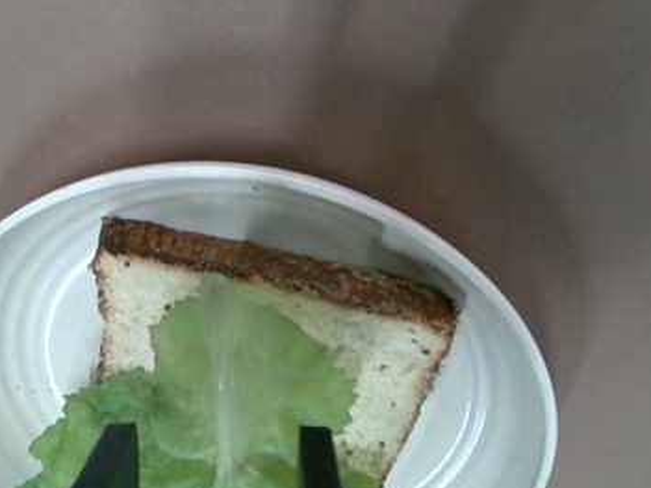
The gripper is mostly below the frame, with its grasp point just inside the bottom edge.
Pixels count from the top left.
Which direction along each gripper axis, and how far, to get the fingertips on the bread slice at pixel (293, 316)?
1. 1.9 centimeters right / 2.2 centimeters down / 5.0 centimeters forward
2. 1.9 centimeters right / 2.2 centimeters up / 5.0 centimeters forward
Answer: 2. 1.9 centimeters right / 2.2 centimeters up / 5.0 centimeters forward
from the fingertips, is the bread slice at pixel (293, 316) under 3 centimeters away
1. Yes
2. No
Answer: 2. No
